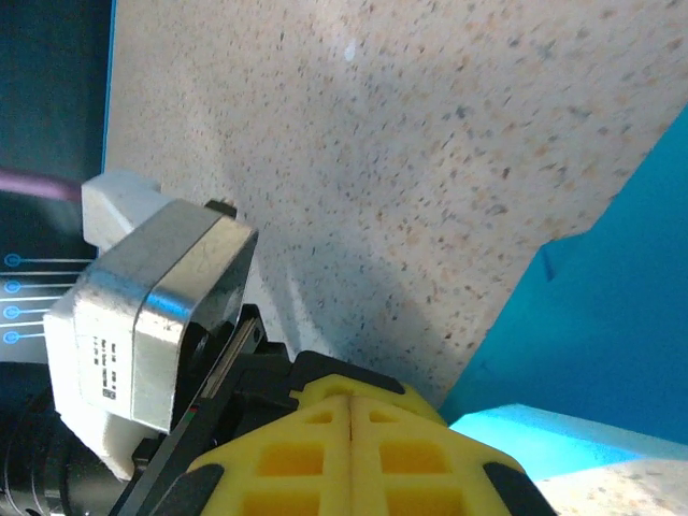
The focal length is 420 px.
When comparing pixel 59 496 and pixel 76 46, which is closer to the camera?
pixel 59 496

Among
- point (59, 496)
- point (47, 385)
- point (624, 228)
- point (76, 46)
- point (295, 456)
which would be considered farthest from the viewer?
point (76, 46)

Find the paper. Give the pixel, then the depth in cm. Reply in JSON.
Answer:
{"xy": [624, 312], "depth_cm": 10.7}

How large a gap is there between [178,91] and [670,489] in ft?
1.268

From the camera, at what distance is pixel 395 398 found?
14.2cm

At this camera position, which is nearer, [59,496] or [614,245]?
[614,245]

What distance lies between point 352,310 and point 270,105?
133 millimetres

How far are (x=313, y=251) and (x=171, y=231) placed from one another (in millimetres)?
118

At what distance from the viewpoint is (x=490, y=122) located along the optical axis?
0.141 meters

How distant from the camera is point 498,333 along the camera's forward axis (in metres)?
0.137

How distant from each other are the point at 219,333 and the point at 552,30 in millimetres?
152

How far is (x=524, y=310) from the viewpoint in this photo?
13.0 cm

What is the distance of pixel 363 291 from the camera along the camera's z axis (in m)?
0.186

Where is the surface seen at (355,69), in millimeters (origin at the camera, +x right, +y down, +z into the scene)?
(4, -88, 191)

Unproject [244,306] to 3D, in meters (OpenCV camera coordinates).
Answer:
(-0.043, 0.019, 0.178)

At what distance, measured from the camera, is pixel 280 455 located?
0.073 meters

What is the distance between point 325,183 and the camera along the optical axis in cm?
20.6

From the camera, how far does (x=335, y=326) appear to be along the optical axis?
19.9 centimetres
